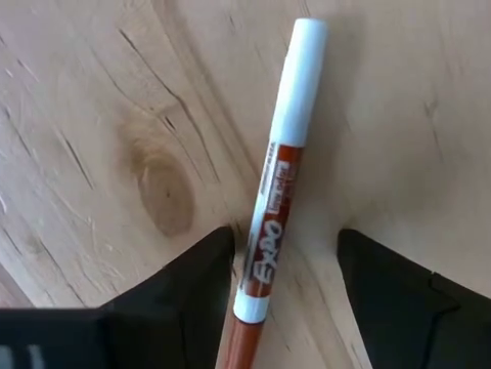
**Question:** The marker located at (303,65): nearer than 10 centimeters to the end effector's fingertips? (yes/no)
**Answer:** Yes

